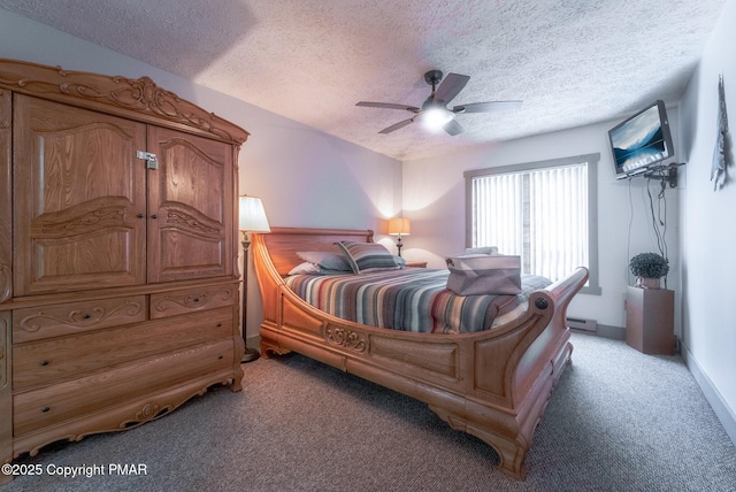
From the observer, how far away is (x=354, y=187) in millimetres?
4332

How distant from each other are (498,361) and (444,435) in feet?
1.96

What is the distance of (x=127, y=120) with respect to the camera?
67.1 inches

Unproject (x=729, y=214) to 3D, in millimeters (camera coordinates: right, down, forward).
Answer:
(2181, -191, 1767)

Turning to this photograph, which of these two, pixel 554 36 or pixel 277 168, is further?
pixel 277 168

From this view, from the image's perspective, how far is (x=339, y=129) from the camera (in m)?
3.76

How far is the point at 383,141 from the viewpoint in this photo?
168 inches

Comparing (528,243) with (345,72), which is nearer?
(345,72)

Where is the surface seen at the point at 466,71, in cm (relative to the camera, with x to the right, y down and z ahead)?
(84, -149, 250)

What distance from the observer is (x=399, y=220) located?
4715 mm

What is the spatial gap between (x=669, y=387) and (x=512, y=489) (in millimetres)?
1887

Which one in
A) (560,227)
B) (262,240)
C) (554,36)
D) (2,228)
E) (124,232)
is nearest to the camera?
(2,228)

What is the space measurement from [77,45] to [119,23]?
0.45 m

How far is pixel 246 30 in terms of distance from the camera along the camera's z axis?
2018 millimetres

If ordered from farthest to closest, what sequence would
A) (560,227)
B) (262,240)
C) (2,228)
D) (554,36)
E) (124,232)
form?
(560,227)
(262,240)
(554,36)
(124,232)
(2,228)

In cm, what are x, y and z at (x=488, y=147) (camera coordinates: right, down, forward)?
(179, -146, 436)

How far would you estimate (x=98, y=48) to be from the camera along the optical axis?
2.20 metres

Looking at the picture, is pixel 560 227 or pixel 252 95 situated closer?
pixel 252 95

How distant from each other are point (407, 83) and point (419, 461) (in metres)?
2.84

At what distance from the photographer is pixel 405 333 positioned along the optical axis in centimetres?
185

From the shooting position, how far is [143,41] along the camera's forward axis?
2148 millimetres

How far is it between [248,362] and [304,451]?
1.37 meters

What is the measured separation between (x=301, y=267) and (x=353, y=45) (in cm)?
194
